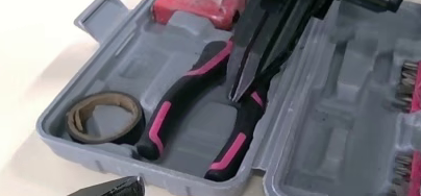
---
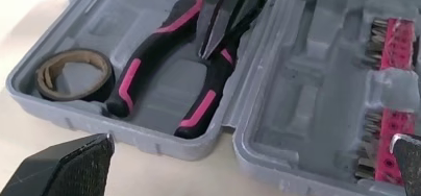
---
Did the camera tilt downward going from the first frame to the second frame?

yes

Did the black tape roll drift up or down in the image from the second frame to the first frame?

down

